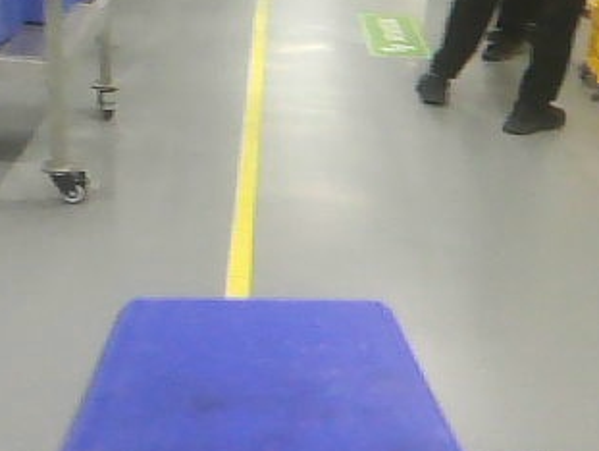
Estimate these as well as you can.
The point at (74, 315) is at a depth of 6.5 feet.
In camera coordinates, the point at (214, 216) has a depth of 8.0 feet.
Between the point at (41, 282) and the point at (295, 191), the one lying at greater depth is the point at (295, 191).
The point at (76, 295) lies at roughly 6.7 feet from the camera.
